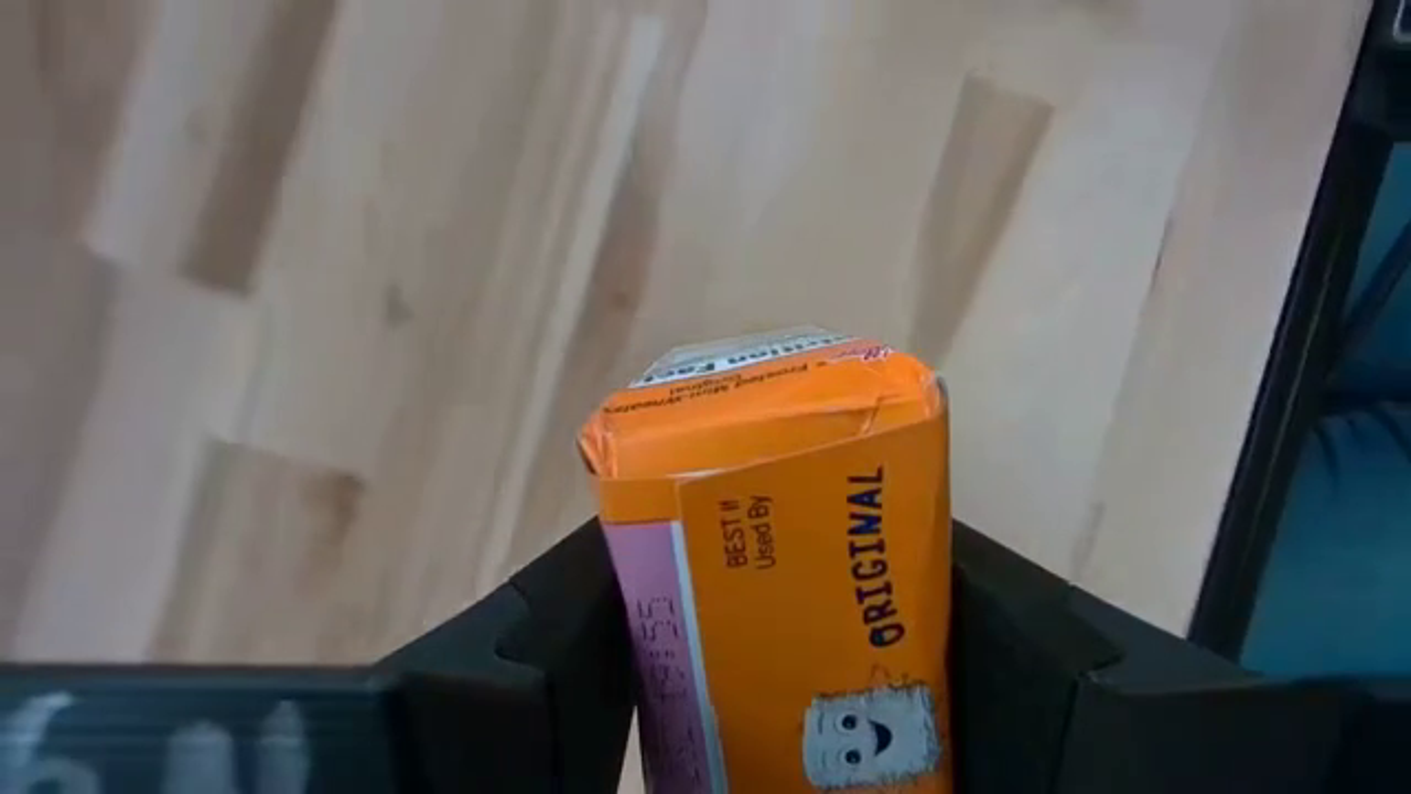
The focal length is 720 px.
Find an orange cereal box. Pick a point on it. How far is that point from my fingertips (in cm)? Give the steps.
Where the fingertips would meet: at (776, 528), depth ~ 11.0 cm
Orange cereal box: at (770, 596), depth ~ 7.2 cm
Forward = object depth - fingertip depth = 7.2 - 11.0 = -3.8 cm
Right of the fingertips ~ -0.4 cm
Down from the fingertips ~ 0.1 cm
Straight-line distance = sqrt(forward**2 + right**2 + down**2) = sqrt((-3.8)**2 + (-0.4)**2 + 0.1**2) = 3.8 cm
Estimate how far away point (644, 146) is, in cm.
21.2
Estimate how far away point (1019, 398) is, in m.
0.23
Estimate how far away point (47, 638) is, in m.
0.19
